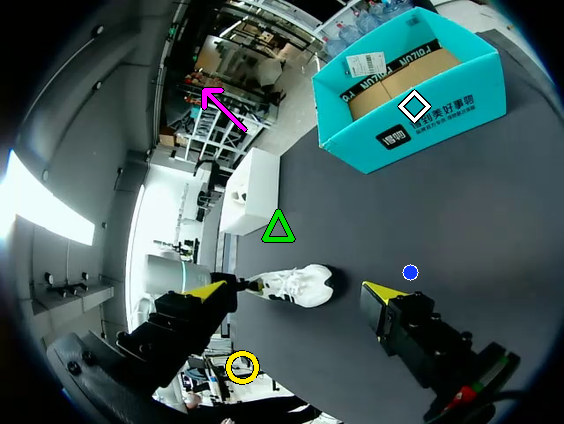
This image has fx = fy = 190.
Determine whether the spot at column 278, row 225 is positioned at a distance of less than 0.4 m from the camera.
no
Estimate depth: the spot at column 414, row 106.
~0.21 m
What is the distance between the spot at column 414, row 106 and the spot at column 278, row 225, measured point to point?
~0.61 m
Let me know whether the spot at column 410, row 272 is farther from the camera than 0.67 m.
no
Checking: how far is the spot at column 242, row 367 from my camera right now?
~2.47 m
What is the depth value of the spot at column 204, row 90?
~2.37 m
